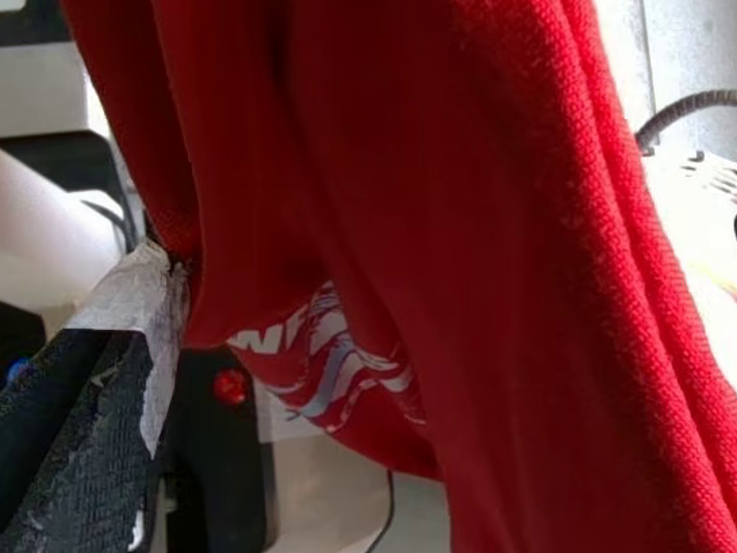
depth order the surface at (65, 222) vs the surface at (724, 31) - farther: The surface at (724, 31).
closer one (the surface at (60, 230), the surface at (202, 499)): The surface at (60, 230).
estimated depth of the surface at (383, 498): 27.9 in.
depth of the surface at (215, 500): 27.8 in.
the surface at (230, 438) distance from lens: 28.2 in.
